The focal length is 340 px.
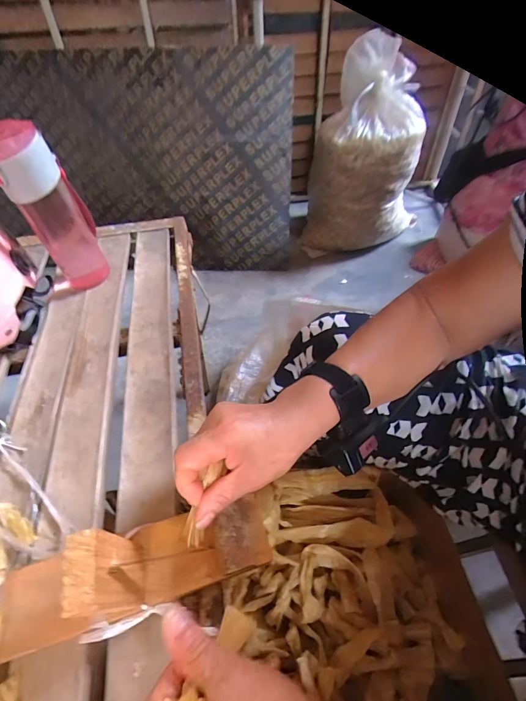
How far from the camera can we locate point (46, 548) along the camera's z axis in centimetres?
31.2

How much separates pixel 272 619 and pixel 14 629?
0.984 feet

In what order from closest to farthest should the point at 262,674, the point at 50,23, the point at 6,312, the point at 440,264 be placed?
1. the point at 262,674
2. the point at 6,312
3. the point at 440,264
4. the point at 50,23

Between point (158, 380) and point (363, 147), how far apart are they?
3.788 ft

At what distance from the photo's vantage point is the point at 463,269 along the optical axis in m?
0.34

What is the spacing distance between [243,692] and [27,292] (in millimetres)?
550

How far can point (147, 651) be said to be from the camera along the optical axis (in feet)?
0.90

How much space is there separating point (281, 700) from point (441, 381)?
0.32 meters

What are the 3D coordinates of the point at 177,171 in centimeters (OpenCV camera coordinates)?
(-29.6, -61.5, 118.4)

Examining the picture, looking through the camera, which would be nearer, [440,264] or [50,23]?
[440,264]

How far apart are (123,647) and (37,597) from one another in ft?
0.26

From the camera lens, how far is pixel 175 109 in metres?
1.10

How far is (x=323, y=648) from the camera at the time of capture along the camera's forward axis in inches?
15.89

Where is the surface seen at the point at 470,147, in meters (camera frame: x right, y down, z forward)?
(0.471, -0.461, 0.780)

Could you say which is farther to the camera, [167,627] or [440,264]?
[440,264]

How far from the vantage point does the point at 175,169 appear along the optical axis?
117.6 centimetres

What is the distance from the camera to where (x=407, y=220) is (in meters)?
1.54

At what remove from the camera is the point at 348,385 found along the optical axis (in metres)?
0.32

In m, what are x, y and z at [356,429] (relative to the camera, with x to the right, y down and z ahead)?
(0.090, 0.076, 0.332)

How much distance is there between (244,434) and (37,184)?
1.371 feet

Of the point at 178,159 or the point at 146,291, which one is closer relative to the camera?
the point at 146,291

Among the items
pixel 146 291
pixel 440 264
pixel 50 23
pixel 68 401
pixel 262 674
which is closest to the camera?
pixel 262 674

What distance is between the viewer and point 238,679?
197mm
